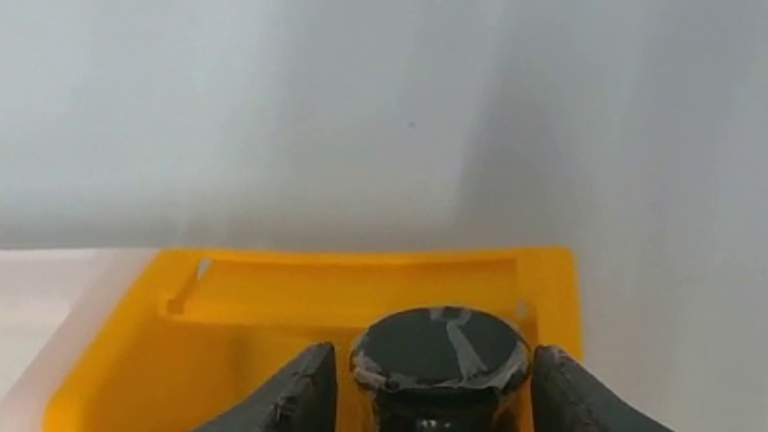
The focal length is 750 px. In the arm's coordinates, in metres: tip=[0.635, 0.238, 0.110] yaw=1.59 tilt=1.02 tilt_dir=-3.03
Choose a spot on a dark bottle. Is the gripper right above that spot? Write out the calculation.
Dark bottle: at (440, 372)
Where the gripper would land: (432, 357)
Error right in the image ≈ 0.005 m
Error up in the image ≈ -0.002 m
Image right, in the arm's axes = (cos(yaw), sin(yaw)) = (cos(1.59), sin(1.59)) = (-0.019, 1.000)
Image up, in the arm's axes = (-sin(yaw), cos(yaw)) = (-1.000, -0.019)
Move = error right * image right + error up * image up = 0.005 * (-0.019, 1.000) + (-0.002) * (-1.000, -0.019) = (0.002, 0.005) m
New position = tip + move = (0.635, 0.238) + (0.002, 0.005) = (0.637, 0.243) m
Distance to move = sqrt(0.002^2 + 0.005^2) = 0.005 m
Lined up (within 0.02 m)? 0.005 < 0.02, so yes
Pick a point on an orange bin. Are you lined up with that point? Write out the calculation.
Orange bin: at (211, 320)
Where the gripper would land: (432, 357)
Error right in the image ≈ -0.070 m
Error up in the image ≈ 0.011 m
Image right, in the arm's axes = (cos(yaw), sin(yaw)) = (cos(1.59), sin(1.59)) = (-0.019, 1.000)
Image up, in the arm's axes = (-sin(yaw), cos(yaw)) = (-1.000, -0.019)
Move = error right * image right + error up * image up = -0.070 * (-0.019, 1.000) + 0.011 * (-1.000, -0.019) = (-0.010, -0.070) m
New position = tip + move = (0.635, 0.238) + (-0.010, -0.070) = (0.625, 0.168) m
Distance to move = sqrt((-0.010)^2 + (-0.070)^2) = 0.071 m
Lined up (within 0.02 m)? 0.071 >= 0.02, so no
